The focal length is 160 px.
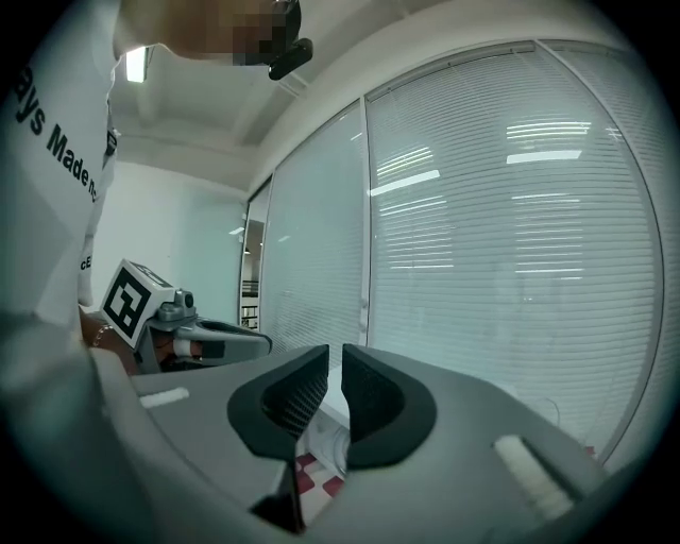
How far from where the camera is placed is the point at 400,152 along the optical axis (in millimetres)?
571

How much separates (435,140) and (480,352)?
0.747 m

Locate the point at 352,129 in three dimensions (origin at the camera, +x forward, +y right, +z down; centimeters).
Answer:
(77.8, 7.1, -84.0)

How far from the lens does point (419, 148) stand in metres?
0.513

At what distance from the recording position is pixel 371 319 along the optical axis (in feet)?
1.964

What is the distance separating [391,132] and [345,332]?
0.957 metres

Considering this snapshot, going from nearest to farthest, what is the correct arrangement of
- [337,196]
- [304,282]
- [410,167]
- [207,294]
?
[410,167]
[337,196]
[304,282]
[207,294]

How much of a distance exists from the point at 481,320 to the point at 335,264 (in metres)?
0.622

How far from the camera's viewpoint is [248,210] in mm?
2296

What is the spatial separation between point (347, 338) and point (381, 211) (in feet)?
1.826

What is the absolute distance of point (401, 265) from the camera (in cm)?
54.3

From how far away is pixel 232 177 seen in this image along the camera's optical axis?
213.8cm

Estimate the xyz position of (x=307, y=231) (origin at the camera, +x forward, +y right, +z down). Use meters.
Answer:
(0.975, -0.204, -0.239)

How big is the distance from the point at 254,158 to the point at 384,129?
277.4 cm

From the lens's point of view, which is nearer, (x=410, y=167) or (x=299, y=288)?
(x=410, y=167)

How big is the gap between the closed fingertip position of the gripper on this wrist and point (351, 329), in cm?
60.0

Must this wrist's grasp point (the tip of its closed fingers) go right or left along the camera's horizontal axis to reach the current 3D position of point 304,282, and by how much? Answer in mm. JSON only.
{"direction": "left", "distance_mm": 210}

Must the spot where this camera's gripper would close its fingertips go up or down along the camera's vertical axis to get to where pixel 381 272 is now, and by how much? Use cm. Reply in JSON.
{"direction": "up", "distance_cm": 4.1}

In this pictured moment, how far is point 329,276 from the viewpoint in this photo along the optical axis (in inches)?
31.37

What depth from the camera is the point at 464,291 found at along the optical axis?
15.64 inches

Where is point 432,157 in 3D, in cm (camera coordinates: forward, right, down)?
(47.8, 34.5, -41.6)

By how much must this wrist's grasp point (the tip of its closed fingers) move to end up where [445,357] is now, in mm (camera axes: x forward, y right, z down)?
(298, 330, 218)

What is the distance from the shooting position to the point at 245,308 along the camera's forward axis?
236.0 cm

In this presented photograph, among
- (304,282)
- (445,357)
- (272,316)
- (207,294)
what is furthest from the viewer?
(207,294)

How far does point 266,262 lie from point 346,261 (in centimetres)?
101.6

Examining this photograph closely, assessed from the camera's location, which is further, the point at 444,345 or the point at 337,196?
the point at 337,196

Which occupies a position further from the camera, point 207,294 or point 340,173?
point 207,294
